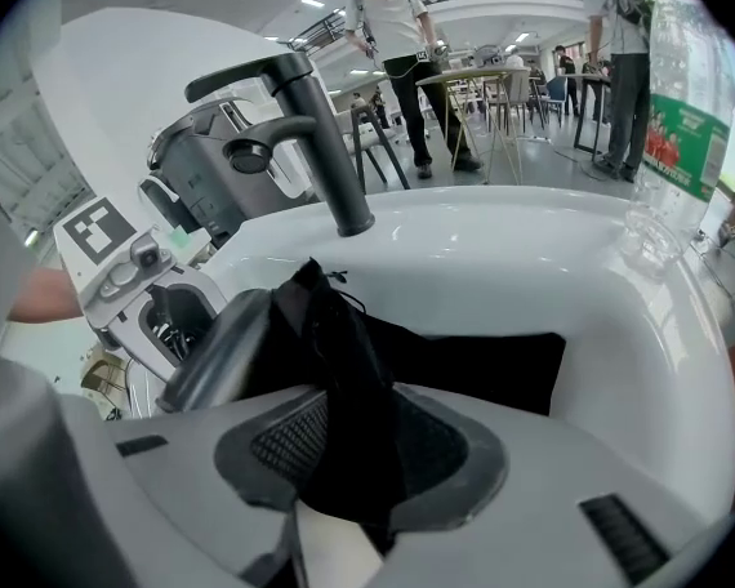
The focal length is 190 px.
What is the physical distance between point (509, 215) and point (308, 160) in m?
0.19

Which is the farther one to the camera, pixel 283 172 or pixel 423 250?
pixel 283 172

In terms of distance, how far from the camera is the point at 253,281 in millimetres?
310

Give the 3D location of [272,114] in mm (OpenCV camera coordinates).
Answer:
(-1098, -2115, 1629)

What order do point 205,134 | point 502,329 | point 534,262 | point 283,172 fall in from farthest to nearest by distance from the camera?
1. point 283,172
2. point 205,134
3. point 502,329
4. point 534,262

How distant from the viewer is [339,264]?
19.8cm

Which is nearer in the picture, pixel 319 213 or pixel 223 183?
pixel 319 213

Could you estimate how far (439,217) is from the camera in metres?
0.17

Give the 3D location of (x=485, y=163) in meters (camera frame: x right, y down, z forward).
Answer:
(0.947, -1.028, 1.236)

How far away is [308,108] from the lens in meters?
0.12

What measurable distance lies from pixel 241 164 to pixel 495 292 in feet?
0.62

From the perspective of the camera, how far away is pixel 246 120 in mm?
788

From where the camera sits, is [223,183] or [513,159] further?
[513,159]

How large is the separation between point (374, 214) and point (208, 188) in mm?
1124

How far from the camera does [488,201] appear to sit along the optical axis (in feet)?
0.54

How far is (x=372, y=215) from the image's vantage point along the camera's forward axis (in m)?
0.21

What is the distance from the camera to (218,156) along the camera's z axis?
0.71 meters

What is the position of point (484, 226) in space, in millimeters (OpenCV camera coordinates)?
(102, -58, 150)

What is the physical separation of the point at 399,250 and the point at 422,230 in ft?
0.10

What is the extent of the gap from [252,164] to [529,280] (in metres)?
0.20

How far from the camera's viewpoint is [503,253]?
131 millimetres

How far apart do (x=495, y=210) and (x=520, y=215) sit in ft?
0.07

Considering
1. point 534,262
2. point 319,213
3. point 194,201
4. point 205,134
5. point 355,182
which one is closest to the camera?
point 534,262
